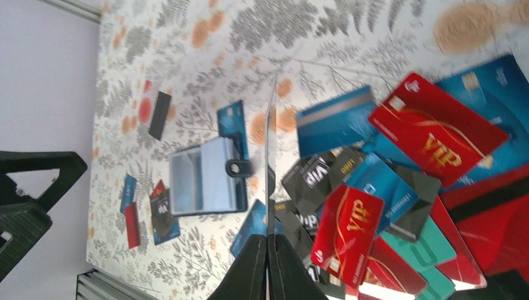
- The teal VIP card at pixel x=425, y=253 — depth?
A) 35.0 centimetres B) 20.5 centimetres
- B
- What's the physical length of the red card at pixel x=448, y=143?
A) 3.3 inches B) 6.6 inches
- A
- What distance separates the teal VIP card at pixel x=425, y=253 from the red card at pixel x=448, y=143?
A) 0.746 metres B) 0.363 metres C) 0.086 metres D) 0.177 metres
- C
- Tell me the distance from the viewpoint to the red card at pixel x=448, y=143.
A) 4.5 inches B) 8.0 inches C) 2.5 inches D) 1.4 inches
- B
